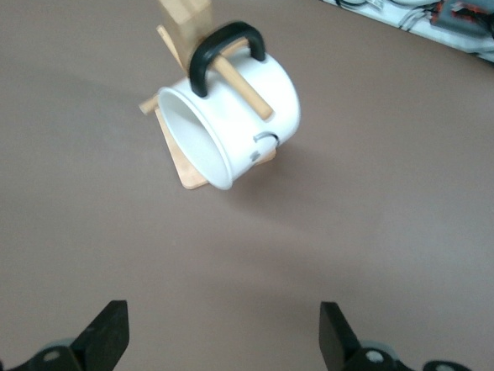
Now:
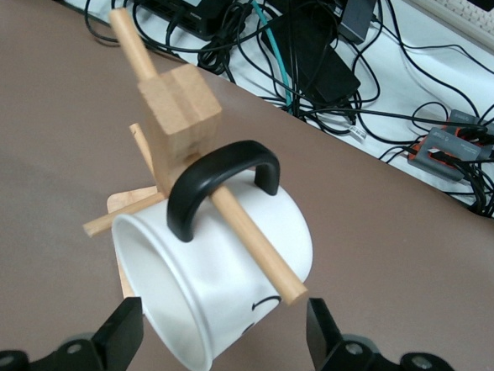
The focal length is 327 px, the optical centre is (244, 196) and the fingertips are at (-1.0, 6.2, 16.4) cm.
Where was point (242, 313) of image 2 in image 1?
[247, 142]
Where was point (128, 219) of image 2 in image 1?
[167, 90]
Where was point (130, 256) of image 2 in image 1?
[174, 124]
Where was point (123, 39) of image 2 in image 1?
out of view
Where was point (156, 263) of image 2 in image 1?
[192, 126]
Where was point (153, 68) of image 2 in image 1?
out of view
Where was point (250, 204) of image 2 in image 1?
[244, 68]
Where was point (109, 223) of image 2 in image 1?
[155, 103]
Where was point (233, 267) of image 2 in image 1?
[237, 112]
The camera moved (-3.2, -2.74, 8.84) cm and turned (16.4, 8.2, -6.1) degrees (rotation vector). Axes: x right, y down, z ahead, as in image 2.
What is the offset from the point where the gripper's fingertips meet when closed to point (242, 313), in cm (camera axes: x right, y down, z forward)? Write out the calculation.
Match in image 1: (247, 142)
Lens distortion: small
Corrected for the turn = (247, 142) rotated by (-16.4, -8.2, 6.1) degrees = (201, 234)
Shift in y = 234 - 313 = -79 px
Pixels from centre = 234 - 196 = 38 px
Depth = (focal length * move down - pixels from centre * move ahead) / shift = (327 * (-2.74) - 38 * 8.84) / (-79) = (-895.98 - 335.92) / (-79) = -1231.9 / (-79) = 15.6 cm
Right of the camera = (x - centre x) * depth / focal length = (242 - 244) * 15.6 / 327 = -0.1 cm
Down from the camera = (y - centre y) * depth / focal length = (313 - 196) * 15.6 / 327 = 5.6 cm
Offset = (right, down, depth) - fingertips = (-0.1, 5.6, 15.6) - (-1.0, 6.2, 16.4) = (0.9, -0.6, -0.8) cm
If I closed now, would that point be between the fingertips? yes
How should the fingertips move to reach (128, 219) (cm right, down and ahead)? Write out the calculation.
Match in image 1: (167, 90)
Lens distortion: small
Corrected for the turn = (167, 90) rotated by (-16.4, -8.2, 6.1) degrees = (128, 175)
Shift in y = 175 - 219 = -44 px
Pixels from centre = 175 - 196 = -21 px
Depth = (focal length * move down - pixels from centre * move ahead) / shift = (327 * (-2.74) - (-21) * 8.84) / (-44) = (-895.98 - (-185.64)) / (-44) = -710.34 / (-44) = 16.1 cm
Right of the camera = (x - centre x) * depth / focal length = (128 - 244) * 16.1 / 327 = -5.7 cm
Down from the camera = (y - centre y) * depth / focal length = (219 - 196) * 16.1 / 327 = 1.1 cm
Offset = (right, down, depth) - fingertips = (-5.7, 1.1, 16.1) - (-1.0, 6.2, 16.4) = (-4.7, -5.1, -0.3) cm
If I closed now, would that point be between the fingertips? no
